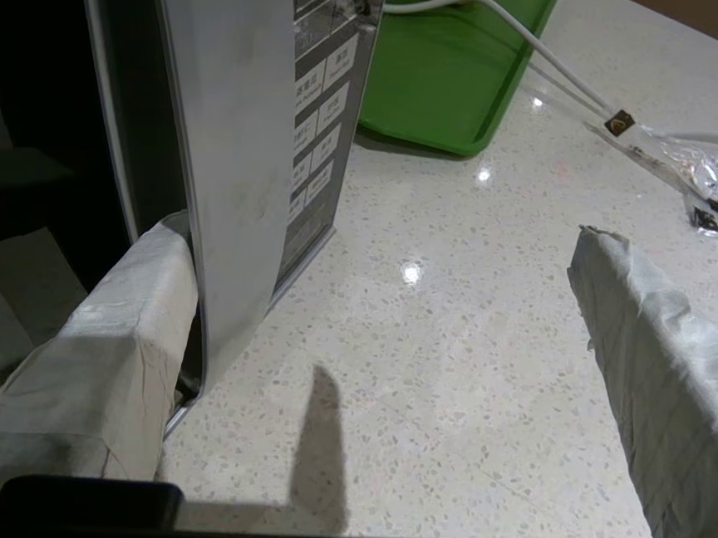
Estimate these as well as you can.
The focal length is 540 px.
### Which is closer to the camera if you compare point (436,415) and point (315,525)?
Point (315,525)

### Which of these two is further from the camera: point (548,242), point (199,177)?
Point (548,242)

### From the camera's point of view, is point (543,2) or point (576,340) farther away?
Point (543,2)

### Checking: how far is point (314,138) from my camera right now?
20.4 centimeters

